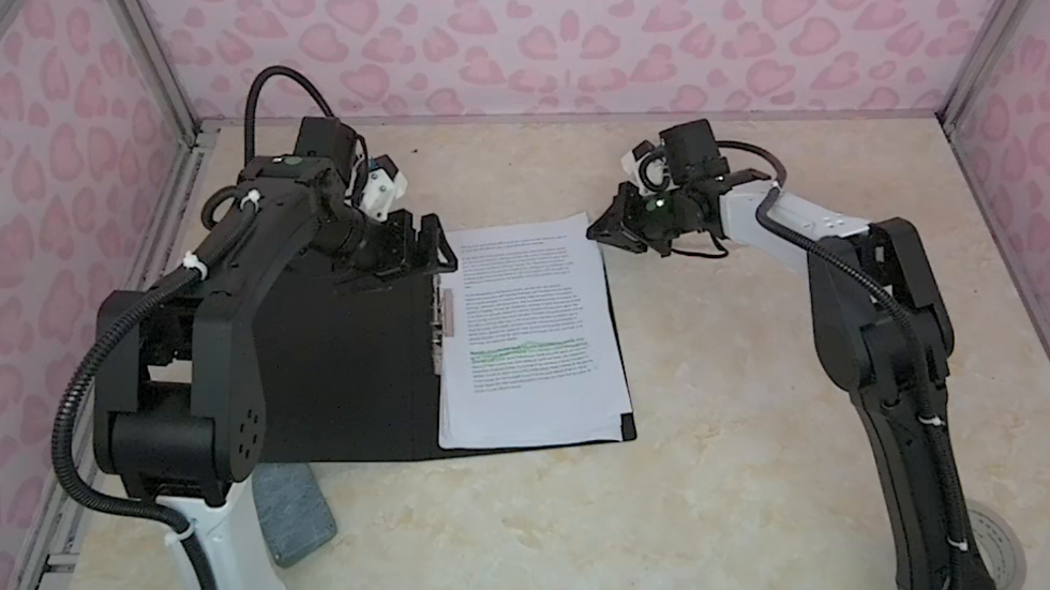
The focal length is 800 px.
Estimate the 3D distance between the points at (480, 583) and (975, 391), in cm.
50.4
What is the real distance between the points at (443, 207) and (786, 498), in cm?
56.7
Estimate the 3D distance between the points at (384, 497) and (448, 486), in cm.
7.0
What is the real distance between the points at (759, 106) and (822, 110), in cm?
10.4
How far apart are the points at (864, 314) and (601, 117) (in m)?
0.661
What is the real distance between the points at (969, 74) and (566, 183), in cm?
62.4
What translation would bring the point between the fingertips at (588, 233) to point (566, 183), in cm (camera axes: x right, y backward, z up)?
-2.6, -8.7, 6.8
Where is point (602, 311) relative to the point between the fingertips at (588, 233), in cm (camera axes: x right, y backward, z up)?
1.3, 6.6, -9.4
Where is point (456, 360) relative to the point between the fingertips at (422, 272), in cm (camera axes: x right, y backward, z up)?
3.7, -2.9, -10.9
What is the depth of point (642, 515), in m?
0.861
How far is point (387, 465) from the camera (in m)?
0.888
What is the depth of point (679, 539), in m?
0.843
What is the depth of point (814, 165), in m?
1.200
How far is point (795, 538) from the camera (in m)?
0.845
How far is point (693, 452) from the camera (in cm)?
90.4
